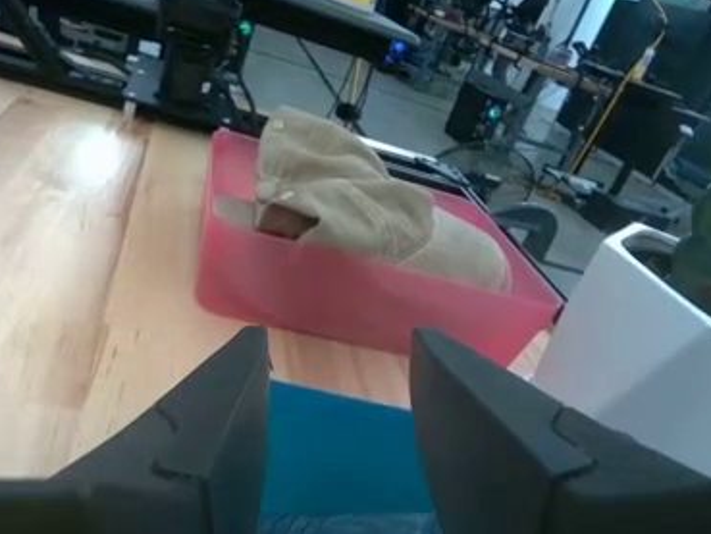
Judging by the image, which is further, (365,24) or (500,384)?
(365,24)

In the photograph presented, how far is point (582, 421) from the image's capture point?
76 millimetres

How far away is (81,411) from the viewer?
0.972ft

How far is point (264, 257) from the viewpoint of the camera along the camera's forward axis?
0.391m

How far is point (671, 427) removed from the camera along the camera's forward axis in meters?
0.334

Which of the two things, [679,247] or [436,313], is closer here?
[679,247]

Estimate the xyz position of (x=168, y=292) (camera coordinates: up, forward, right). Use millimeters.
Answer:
(-17, 409, -126)

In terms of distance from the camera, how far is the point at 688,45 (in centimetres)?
389.9

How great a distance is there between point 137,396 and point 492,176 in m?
2.754

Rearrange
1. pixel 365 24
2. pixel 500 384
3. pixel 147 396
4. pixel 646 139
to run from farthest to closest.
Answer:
pixel 646 139 → pixel 365 24 → pixel 147 396 → pixel 500 384

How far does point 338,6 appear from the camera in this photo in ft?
3.421

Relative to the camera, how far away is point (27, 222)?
0.413 meters

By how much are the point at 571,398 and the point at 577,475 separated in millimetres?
330

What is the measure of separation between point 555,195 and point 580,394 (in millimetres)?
3777

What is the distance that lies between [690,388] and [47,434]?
306mm

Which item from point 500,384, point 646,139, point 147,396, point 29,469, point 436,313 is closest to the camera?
point 500,384

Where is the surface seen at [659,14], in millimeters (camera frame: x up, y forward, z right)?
(1503, 3850, 1795)

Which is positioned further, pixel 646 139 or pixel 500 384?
pixel 646 139

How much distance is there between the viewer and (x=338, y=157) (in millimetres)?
444

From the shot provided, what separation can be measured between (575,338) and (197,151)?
1.403 ft

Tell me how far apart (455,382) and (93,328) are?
0.310 metres

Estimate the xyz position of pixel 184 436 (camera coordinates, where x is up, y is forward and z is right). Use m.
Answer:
(-0.018, 0.065, -0.018)

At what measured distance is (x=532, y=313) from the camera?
447 millimetres
